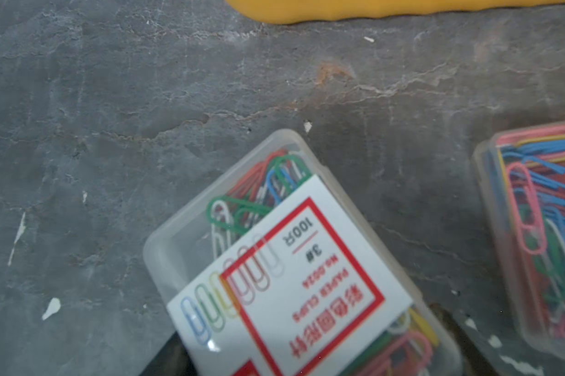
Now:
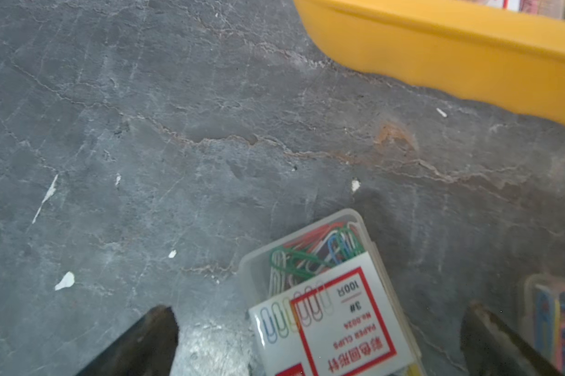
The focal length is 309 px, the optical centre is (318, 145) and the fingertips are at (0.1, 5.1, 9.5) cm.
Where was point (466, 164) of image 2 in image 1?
[401, 75]
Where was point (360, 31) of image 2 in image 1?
out of view
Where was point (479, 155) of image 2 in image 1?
[410, 64]
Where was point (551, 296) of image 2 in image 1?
[493, 149]
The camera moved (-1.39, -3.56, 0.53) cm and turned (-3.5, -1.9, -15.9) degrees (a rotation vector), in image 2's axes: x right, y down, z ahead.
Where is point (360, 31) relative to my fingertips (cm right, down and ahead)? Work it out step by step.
Match in image 1: out of view, so can't triangulate
Depth by eye ≈ 11.0 cm
Right of the camera ≈ 1.5 cm
Down from the camera ≈ -3.8 cm
Offset = (right, down, depth) - fingertips = (1.5, -3.8, 11.0) - (0.1, 5.1, 9.5) = (1.4, -8.9, 1.5) cm
Between the fingers? no
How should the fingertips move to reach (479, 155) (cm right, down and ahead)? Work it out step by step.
Match in image 1: (410, 64)
Lens distortion: small, but non-square pixels can throw off triangulation
Depth by eye ≈ 14.0 cm
Right of the camera = (x - centre x) * depth / focal length = (479 - 318) * 14.0 / 309 = 7.3 cm
Down from the camera = (y - centre y) * depth / focal length = (155 - 145) * 14.0 / 309 = 0.5 cm
Offset = (right, down, depth) - fingertips = (7.3, 0.5, 14.0) - (0.1, 5.1, 9.5) = (7.2, -4.6, 4.5) cm
Between the fingers? no
